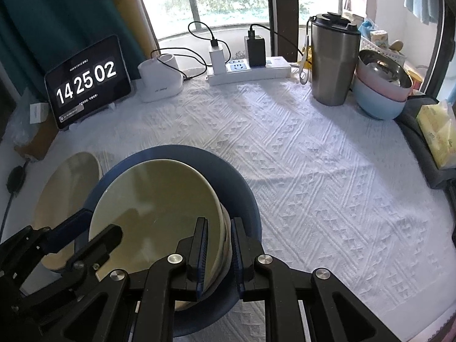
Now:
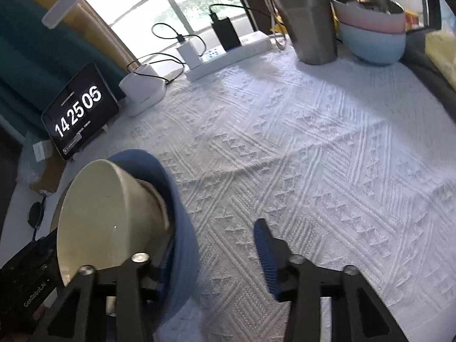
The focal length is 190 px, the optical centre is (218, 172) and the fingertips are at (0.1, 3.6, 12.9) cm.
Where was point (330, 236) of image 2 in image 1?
[325, 239]
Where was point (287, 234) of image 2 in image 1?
[295, 234]
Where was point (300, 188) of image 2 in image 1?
[306, 202]
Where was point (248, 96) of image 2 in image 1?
[267, 117]
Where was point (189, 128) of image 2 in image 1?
[211, 131]
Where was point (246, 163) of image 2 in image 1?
[266, 175]
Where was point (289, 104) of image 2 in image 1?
[302, 134]
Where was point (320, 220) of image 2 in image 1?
[319, 227]
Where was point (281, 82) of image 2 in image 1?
[297, 113]
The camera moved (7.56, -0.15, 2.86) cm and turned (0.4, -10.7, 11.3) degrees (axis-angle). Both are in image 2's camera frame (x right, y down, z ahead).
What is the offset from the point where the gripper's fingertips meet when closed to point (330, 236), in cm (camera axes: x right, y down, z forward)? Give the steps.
Same point in image 1: (325, 239)
Lens distortion: too large to triangulate
Estimated depth ≈ 12.3 cm
Right of the camera ≈ 8.8 cm
Down from the camera ≈ 5.0 cm
Offset = (right, down, depth) - fingertips = (8.8, 5.0, 12.3) - (0.1, 3.6, 12.9) = (8.7, 1.4, -0.6) cm
Would the fingertips close on that exact spot? no
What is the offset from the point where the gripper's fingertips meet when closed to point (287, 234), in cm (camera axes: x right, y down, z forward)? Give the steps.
Same point in image 1: (295, 234)
Lens distortion: too large to triangulate
Estimated depth ≈ 14.0 cm
Right of the camera ≈ 5.6 cm
Down from the camera ≈ 5.0 cm
Offset = (right, down, depth) - fingertips = (5.6, 5.0, 14.0) - (0.1, 3.6, 12.9) = (5.5, 1.4, 1.1) cm
Would the fingertips close on that exact spot? no
